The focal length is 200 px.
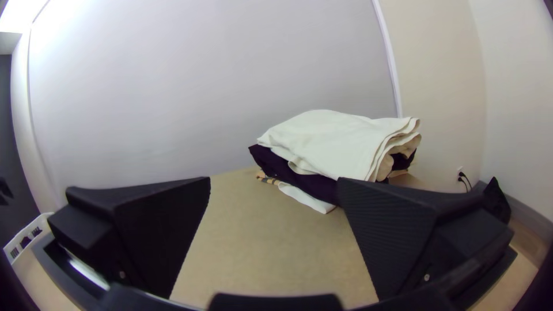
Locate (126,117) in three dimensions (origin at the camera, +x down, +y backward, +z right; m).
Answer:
(-0.056, -0.578, -0.559)

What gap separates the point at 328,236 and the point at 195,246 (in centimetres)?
21.0

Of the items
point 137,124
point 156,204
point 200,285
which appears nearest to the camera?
point 156,204

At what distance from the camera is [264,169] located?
1.455ft

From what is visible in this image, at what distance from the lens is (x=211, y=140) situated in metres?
0.63

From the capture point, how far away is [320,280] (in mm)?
171

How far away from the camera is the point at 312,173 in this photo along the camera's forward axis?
319 millimetres

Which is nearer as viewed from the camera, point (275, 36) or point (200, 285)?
point (200, 285)

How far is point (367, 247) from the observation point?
0.227 ft

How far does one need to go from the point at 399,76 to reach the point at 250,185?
2.137 feet

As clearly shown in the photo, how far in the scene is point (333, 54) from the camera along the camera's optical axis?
614mm

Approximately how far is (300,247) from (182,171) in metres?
0.55

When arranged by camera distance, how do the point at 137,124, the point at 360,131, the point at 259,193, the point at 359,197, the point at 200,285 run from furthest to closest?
1. the point at 137,124
2. the point at 259,193
3. the point at 360,131
4. the point at 200,285
5. the point at 359,197

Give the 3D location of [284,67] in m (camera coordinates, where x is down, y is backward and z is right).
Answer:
(-0.205, -0.607, 0.023)

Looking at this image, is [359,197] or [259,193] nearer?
[359,197]

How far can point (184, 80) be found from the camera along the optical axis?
0.58m

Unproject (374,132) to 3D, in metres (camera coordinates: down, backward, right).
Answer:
(0.000, -0.258, 0.138)

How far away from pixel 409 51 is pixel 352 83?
25.5 centimetres

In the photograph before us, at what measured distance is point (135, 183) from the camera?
24.76 inches

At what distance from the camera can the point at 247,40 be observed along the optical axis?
575mm

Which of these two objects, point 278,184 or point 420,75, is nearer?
point 278,184

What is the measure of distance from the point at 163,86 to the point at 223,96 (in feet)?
0.71

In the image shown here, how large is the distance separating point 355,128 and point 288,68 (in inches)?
14.79
